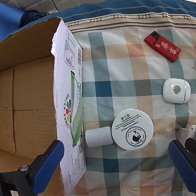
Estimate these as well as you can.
length (the small white tube located at (99, 136)): 1.8 inches
the open brown cardboard box located at (11, 95) depth estimate: 9.5 inches
the small white tube located at (99, 136) aperture needed: 1.2 inches
